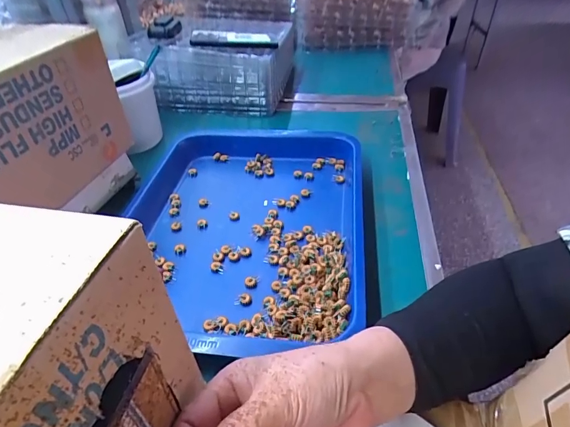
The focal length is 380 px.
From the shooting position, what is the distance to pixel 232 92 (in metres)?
0.717

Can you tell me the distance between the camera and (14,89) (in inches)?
14.30

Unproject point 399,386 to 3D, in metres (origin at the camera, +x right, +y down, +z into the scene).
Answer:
(0.075, 0.113, 0.250)

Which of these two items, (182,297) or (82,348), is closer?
(82,348)

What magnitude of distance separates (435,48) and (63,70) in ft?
4.878

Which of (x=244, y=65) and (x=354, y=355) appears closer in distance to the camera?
(x=354, y=355)

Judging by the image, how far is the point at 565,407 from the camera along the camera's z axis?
8.71 inches

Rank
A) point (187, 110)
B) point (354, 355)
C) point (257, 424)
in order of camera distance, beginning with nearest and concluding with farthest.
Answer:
point (257, 424)
point (354, 355)
point (187, 110)

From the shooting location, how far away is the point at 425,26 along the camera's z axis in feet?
4.390

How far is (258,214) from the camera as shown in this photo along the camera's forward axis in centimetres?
51.7

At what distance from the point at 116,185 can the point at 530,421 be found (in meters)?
0.528

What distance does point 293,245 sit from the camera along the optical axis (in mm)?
461

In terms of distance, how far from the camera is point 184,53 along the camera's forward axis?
0.696 metres

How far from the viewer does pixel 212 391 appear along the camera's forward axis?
0.724ft

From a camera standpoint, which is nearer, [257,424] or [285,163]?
[257,424]

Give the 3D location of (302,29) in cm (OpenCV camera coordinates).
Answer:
(4.3, -46.5, 96.8)

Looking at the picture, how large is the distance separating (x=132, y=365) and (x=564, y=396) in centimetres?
24.2

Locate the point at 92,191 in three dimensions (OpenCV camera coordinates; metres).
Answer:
(-0.256, -0.029, 0.510)

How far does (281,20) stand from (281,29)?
0.026 m

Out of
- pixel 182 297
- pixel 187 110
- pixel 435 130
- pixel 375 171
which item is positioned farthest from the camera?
pixel 435 130

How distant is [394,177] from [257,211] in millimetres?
211

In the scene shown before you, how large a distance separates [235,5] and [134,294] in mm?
994

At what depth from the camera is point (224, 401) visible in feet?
0.716
